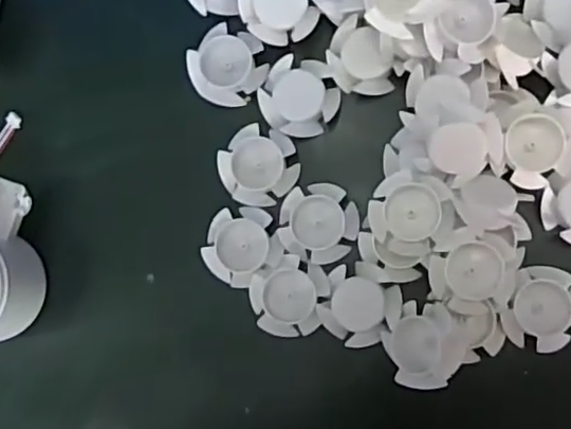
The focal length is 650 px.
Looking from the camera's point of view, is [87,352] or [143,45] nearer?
[87,352]

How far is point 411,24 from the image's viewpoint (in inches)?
11.82

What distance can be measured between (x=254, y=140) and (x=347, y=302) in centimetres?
9.6

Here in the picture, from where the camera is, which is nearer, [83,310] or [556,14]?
[556,14]

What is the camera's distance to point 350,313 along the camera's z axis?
322 millimetres

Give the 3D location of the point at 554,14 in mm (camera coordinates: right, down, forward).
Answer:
(129, -96, 307)

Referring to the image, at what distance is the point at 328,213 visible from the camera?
33.9 centimetres

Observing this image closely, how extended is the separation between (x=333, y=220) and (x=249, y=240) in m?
0.04

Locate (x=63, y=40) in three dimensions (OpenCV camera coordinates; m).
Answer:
(-0.129, -0.102, 0.389)

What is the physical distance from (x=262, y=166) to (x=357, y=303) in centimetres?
8.7

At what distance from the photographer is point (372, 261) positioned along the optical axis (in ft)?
1.08

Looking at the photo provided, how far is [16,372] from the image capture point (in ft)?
1.13

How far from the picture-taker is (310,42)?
341 millimetres

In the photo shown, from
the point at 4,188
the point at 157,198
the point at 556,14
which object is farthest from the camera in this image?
the point at 157,198

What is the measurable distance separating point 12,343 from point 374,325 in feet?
0.61

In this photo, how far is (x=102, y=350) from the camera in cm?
35.0

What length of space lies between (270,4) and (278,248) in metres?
0.12

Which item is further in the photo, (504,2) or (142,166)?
(142,166)

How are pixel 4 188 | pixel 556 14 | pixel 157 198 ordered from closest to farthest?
1. pixel 556 14
2. pixel 4 188
3. pixel 157 198

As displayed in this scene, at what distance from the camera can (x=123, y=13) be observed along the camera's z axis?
1.307 ft

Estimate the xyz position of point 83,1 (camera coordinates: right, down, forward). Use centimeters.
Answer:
(-11.8, -12.4, 38.8)

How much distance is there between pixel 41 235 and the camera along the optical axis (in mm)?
356

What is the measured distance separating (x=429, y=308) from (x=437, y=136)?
0.08 m
